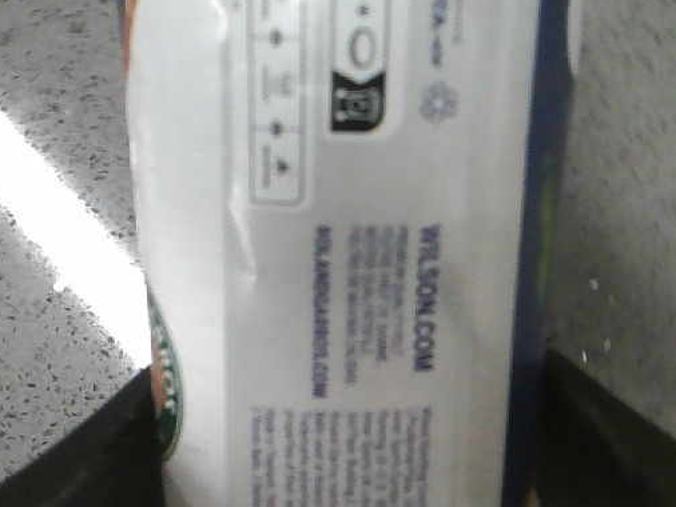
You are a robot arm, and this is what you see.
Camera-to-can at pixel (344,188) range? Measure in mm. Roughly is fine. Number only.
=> 72
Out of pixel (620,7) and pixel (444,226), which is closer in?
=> pixel (444,226)
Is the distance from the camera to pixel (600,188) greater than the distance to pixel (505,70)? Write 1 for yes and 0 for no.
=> 1
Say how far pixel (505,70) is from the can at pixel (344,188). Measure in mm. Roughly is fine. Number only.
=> 23
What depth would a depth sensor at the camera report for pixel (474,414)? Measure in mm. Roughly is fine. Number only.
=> 82
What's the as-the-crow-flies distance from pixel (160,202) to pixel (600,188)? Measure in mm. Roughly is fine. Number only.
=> 214
